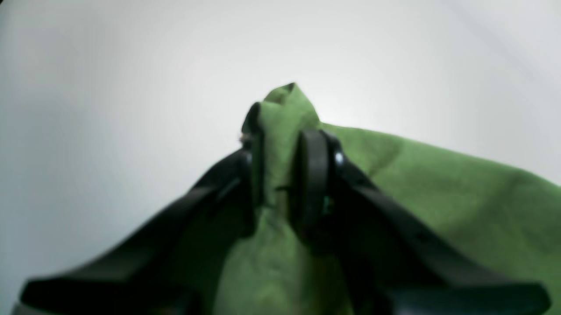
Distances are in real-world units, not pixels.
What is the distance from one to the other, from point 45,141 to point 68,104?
0.025 meters

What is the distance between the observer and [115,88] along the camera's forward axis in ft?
0.464

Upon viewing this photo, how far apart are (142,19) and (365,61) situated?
0.510 ft

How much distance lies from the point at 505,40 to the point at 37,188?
0.306m

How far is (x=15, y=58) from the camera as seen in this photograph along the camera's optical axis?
0.484 ft

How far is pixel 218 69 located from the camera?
150 millimetres

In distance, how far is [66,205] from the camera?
115 mm

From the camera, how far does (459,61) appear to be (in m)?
0.160

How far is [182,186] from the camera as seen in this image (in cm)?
12.1

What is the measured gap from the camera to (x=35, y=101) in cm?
13.6

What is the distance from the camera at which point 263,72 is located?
0.492ft

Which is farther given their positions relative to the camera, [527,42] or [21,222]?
[527,42]

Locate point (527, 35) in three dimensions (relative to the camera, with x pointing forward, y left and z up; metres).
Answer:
(0.172, -0.179, 0.092)

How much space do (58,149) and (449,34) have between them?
0.843 feet

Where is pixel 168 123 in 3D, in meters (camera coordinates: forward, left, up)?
(0.134, 0.066, 0.021)

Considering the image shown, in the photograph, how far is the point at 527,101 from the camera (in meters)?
0.150

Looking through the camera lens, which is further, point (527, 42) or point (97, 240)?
point (527, 42)

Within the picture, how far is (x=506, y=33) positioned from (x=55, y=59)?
31.1 centimetres

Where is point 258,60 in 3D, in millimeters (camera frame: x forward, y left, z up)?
(153, 17, 64)

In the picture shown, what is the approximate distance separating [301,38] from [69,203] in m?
0.164
